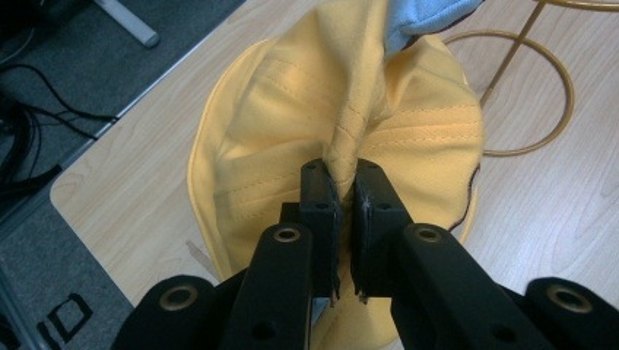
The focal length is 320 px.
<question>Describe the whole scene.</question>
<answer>A black two-fingered gripper is pinching a fold of a yellow fabric hat on a light wood-grain table. A patch of light blue fabric and a tan wire-like loop are near the top of the view. Beyond the table's edge on the left are a grey carpeted floor and some black cables.</answer>
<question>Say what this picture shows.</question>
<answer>A black gripper is grasping a yellow cloth hat over a light wooden table.</answer>
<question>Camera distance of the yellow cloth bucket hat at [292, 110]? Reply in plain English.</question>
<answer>Looking through the camera, the yellow cloth bucket hat at [292, 110] is about 14.3 centimetres away.</answer>
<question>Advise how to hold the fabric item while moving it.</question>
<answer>Pinch a fold firmly and lift gently.</answer>
